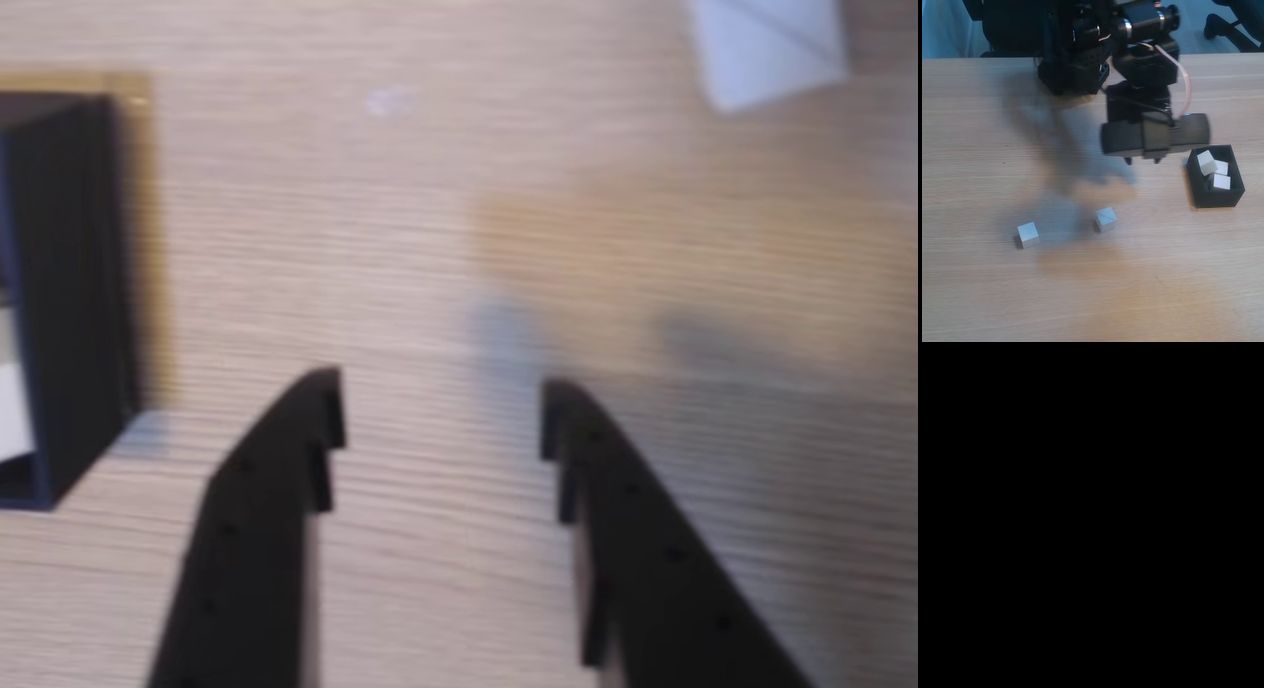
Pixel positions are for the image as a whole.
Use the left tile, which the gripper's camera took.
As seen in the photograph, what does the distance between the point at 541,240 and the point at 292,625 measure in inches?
4.48

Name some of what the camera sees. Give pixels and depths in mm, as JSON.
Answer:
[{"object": "box wall", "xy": [73, 272], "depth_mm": 147}]

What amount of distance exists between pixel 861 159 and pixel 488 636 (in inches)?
6.93

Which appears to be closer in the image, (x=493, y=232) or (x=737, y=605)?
(x=737, y=605)

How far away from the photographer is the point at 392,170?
159 mm

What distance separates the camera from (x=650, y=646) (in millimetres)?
70

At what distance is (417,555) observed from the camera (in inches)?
7.70

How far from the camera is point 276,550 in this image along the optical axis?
8.4 centimetres

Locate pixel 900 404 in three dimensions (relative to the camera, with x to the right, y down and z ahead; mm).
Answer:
(128, 18, 170)

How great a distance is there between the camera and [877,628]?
0.635 ft

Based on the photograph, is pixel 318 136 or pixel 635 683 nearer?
pixel 635 683

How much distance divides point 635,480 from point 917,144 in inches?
5.24

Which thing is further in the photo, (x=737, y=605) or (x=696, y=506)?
(x=696, y=506)

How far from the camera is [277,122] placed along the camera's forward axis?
155mm

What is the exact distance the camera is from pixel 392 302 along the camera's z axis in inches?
6.64

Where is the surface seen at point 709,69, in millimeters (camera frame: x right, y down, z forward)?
(60, -66, 150)

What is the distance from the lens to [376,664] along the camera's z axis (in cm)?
20.8
